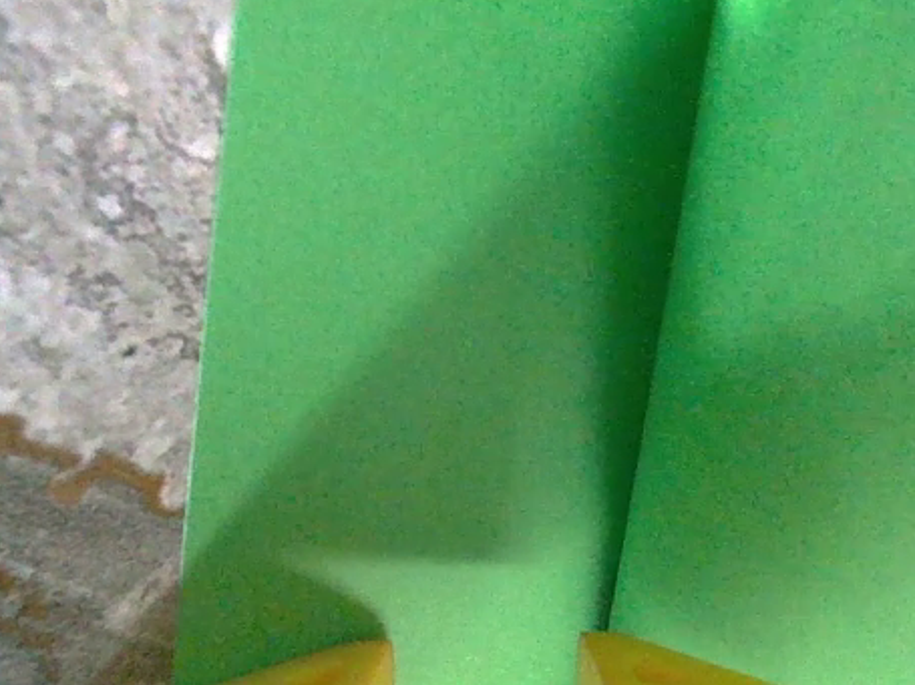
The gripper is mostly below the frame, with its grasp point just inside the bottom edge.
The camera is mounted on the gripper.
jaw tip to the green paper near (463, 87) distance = 7 cm
